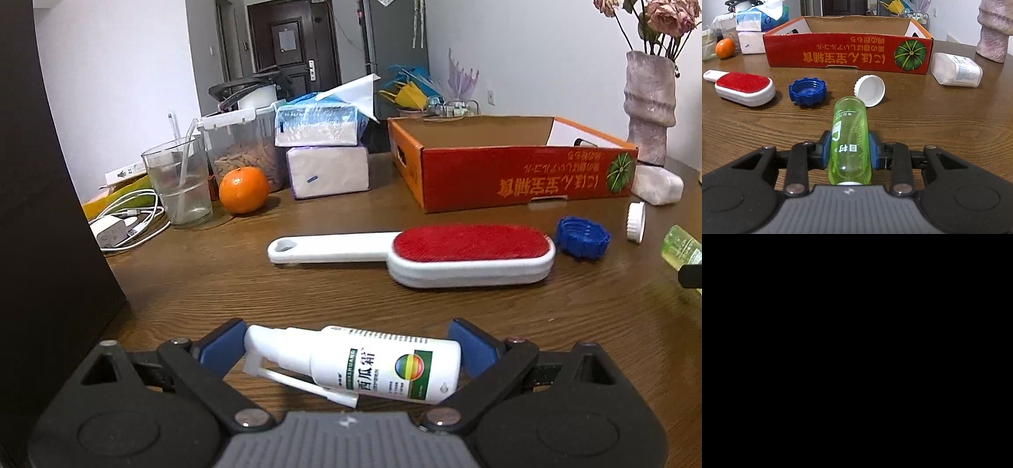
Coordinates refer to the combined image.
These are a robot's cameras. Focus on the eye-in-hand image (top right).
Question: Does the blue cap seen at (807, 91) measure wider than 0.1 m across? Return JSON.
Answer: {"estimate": false}

